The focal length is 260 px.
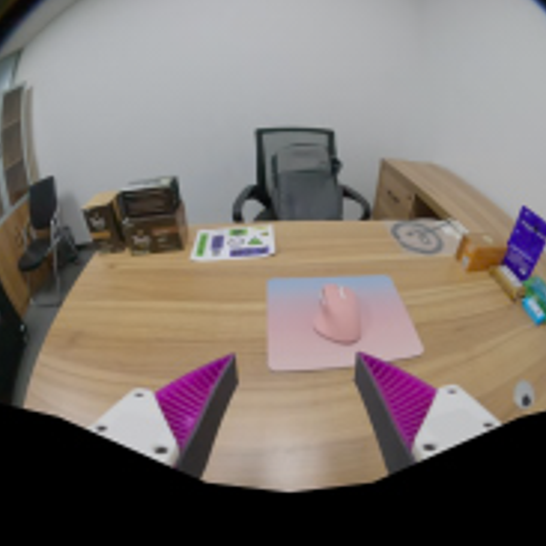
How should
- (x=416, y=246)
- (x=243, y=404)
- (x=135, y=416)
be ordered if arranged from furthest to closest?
1. (x=416, y=246)
2. (x=243, y=404)
3. (x=135, y=416)

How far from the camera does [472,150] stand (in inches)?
39.24

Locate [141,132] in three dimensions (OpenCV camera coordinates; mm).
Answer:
(-948, -962, 1471)

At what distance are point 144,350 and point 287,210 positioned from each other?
934 millimetres

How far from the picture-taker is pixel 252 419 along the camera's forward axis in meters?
0.309

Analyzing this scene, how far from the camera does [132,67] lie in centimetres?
114.3

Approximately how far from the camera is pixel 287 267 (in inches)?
22.05

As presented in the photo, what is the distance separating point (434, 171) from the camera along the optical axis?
1197 millimetres

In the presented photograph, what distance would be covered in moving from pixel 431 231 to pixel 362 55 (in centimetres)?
137.8

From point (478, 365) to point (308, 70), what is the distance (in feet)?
5.663

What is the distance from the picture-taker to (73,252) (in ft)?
6.270

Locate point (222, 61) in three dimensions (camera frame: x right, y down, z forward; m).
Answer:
(-0.350, -1.319, 1.212)

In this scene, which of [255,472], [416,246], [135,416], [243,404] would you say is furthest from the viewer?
[416,246]

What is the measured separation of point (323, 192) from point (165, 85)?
129.5cm

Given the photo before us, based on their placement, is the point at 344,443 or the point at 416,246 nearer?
the point at 344,443

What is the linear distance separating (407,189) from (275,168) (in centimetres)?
63.8

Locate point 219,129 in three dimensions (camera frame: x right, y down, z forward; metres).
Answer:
(-0.369, -0.934, 1.512)

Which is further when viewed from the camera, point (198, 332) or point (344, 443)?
point (198, 332)

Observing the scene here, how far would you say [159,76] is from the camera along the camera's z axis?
4.028ft

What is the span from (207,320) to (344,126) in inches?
63.20

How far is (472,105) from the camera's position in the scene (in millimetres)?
862

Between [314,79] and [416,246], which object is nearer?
[416,246]

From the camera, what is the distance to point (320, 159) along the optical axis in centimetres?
118.1
